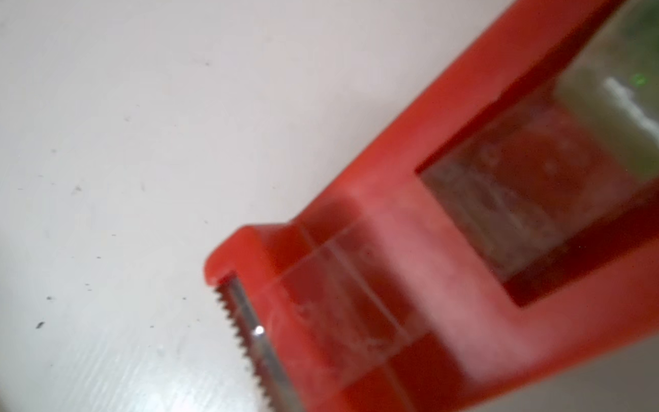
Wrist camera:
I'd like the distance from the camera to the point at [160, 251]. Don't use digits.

One hundred thirty-three millimetres

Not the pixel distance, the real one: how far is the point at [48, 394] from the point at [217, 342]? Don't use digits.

Eighty-eight millimetres

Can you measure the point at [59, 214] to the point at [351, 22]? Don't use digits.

One hundred fifty-three millimetres

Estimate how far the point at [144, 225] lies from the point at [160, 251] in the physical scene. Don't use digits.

Fourteen millimetres

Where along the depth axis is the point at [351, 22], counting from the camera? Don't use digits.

One hundred thirty-nine millimetres

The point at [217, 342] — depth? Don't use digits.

One hundred twenty-two millimetres

